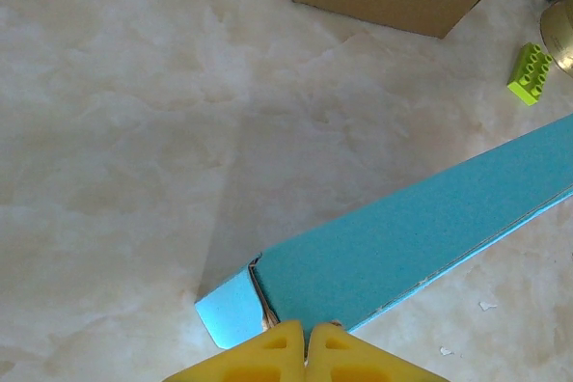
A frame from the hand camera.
Are the robot's fingers to the right of the green toy brick near <530, 73>? Return a boolean. False
In this image, should the gripper shift left or right to widen the gap between itself and the paper box near <424, 233>? Left.
For reaching the green toy brick near <530, 73>, does the paper box near <424, 233> go up or down in the picture? Up.
If the robot picked up the paper box near <424, 233> and set it down at the green toy brick near <530, 73>, would the object move farther from the camera or closer to the camera? Farther.
